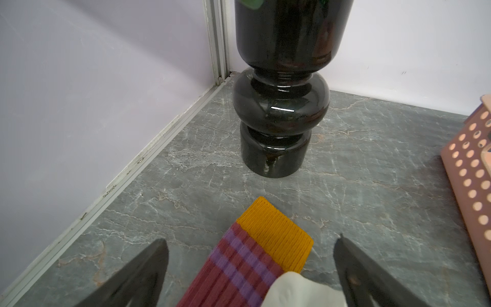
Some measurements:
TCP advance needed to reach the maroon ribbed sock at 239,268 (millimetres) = 32
